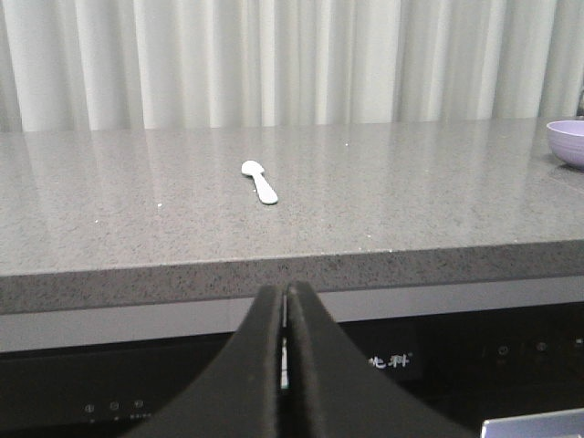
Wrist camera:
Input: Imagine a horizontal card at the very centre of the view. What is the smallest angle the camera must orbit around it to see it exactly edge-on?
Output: 23 deg
